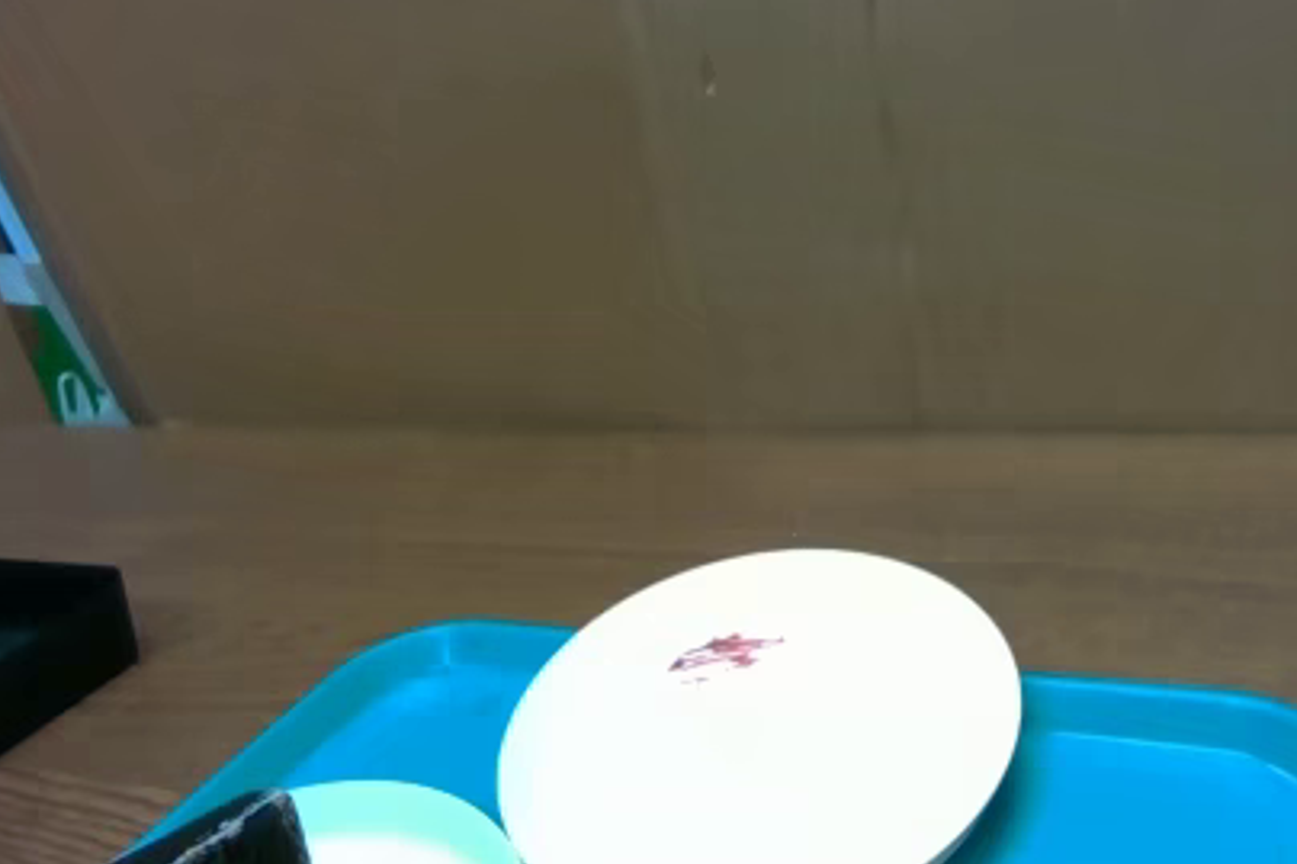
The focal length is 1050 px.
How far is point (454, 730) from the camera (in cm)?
43.3
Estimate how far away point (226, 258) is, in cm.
80.7
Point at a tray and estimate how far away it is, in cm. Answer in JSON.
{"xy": [1192, 759], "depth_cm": 35.9}
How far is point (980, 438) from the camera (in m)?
0.63
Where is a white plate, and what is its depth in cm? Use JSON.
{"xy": [759, 737], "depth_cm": 39.6}
